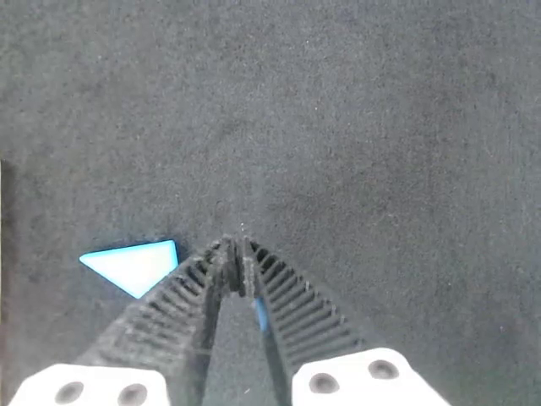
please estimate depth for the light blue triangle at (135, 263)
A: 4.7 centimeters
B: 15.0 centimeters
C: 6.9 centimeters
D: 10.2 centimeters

B: 15.0 centimeters

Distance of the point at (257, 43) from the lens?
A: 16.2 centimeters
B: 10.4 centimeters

A: 16.2 centimeters

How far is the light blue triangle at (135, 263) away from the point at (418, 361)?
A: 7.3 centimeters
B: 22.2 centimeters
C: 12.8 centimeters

C: 12.8 centimeters

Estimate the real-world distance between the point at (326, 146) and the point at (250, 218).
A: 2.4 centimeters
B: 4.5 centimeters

B: 4.5 centimeters

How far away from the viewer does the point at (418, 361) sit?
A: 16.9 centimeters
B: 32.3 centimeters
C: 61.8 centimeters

A: 16.9 centimeters

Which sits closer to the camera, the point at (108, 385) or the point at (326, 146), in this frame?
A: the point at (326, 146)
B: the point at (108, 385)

B: the point at (108, 385)

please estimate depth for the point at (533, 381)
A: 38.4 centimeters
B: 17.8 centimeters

B: 17.8 centimeters

